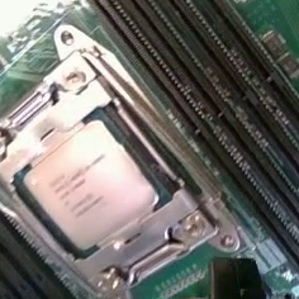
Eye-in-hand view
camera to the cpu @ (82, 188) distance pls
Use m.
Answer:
about 0.191 m
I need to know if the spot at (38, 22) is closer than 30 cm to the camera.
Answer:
yes
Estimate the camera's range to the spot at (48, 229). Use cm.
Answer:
about 20.6 cm
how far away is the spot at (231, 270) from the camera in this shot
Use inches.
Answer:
about 5.5 in
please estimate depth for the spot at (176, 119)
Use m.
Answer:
about 0.178 m
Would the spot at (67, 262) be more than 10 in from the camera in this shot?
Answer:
no
